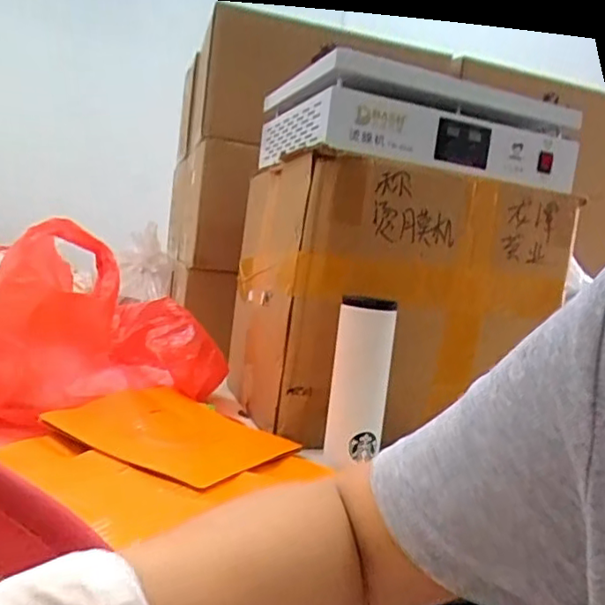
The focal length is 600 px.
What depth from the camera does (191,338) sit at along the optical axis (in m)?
0.926

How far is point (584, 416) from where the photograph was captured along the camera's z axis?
0.772 feet

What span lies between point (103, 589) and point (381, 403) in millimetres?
554

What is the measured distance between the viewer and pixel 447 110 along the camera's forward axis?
862 mm

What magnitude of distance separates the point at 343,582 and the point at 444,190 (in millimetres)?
606

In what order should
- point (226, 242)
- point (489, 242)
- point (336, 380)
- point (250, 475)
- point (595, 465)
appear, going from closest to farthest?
point (595, 465), point (250, 475), point (336, 380), point (489, 242), point (226, 242)

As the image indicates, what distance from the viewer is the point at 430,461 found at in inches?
11.56

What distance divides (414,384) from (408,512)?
1.918ft

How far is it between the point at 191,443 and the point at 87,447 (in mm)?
123

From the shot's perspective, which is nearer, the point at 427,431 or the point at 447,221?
the point at 427,431

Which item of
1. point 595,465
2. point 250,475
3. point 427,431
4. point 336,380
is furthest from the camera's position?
point 336,380

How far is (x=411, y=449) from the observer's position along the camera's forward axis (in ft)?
1.029

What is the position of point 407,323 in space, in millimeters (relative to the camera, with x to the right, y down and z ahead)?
(144, 29, 832)

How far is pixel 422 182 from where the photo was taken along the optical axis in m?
0.793

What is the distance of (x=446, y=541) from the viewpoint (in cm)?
28.2

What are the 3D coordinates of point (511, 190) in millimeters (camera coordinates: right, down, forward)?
(297, -160, 860)

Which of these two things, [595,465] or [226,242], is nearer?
[595,465]

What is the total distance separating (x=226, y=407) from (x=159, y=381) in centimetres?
14.0

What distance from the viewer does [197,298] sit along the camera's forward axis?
1272mm

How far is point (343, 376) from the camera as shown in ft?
2.420

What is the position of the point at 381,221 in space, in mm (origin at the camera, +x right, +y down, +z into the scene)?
(101, -104, 777)

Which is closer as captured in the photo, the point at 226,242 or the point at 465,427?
the point at 465,427
